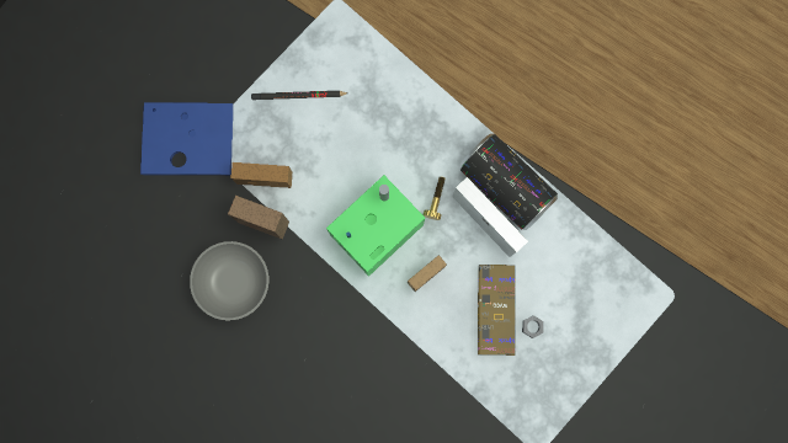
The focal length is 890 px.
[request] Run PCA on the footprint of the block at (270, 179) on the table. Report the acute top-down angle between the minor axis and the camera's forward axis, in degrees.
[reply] 4 deg.
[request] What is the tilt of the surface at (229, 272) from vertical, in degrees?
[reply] 90 deg.
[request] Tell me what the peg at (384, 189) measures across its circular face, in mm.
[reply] 12 mm.
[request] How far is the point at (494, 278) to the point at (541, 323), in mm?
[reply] 84 mm.
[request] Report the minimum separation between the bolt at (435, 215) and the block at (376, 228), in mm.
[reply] 7 mm.
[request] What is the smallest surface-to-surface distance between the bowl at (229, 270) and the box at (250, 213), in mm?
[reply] 25 mm.
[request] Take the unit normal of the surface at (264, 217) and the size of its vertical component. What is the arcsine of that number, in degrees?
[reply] 90 deg.
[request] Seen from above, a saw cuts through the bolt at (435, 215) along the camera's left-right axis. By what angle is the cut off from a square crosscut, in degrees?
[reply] 15 deg.
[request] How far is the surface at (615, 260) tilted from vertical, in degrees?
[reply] 90 deg.
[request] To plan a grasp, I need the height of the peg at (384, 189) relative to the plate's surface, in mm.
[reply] 51 mm.
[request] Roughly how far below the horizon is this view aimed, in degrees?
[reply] 82 deg.
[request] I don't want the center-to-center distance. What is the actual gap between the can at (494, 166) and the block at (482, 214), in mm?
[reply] 7 mm.
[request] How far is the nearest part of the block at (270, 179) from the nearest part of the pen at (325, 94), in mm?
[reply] 95 mm.
